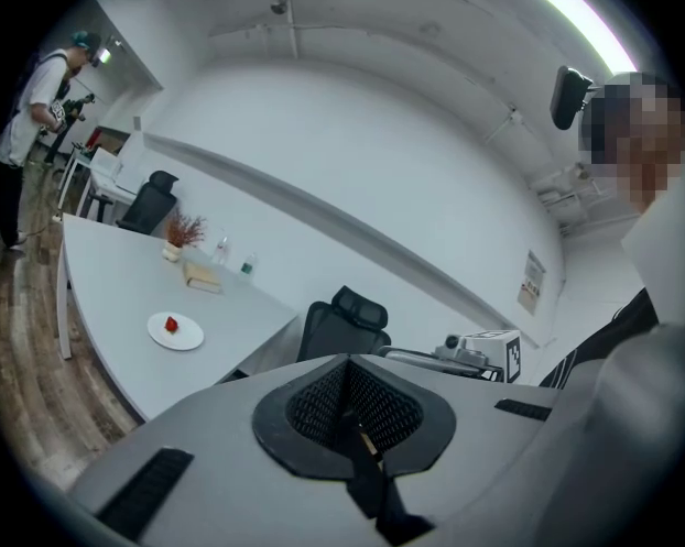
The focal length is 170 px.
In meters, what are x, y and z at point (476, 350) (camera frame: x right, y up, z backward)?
(0.166, -0.096, -0.162)

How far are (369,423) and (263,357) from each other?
1.291m

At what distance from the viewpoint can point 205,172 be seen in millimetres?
1116

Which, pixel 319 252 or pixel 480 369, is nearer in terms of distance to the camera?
pixel 480 369

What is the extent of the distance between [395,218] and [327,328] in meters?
0.799

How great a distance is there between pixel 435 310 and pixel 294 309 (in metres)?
1.054

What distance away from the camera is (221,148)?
0.977 m

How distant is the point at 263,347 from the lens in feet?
1.818

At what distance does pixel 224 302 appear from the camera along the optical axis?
63.6cm

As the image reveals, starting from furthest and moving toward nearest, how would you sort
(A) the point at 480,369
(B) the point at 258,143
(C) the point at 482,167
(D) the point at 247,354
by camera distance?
(C) the point at 482,167 > (B) the point at 258,143 > (D) the point at 247,354 > (A) the point at 480,369

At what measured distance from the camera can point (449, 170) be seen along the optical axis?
1057mm

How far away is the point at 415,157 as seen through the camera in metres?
1.044

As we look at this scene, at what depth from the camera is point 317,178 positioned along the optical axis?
1.005m

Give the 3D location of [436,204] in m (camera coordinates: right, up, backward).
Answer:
(0.668, 0.495, -1.041)

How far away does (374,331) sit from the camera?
93.6cm

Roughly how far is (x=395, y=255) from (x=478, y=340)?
41.28 inches

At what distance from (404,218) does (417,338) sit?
0.885m

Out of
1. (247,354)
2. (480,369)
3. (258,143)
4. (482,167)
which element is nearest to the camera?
(480,369)

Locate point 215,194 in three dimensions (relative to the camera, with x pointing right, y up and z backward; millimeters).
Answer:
(-1060, 663, -1115)

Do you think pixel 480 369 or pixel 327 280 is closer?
pixel 480 369

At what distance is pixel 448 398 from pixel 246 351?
546 mm

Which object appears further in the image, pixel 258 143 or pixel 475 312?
pixel 475 312

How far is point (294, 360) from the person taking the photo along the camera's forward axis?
3.627 feet
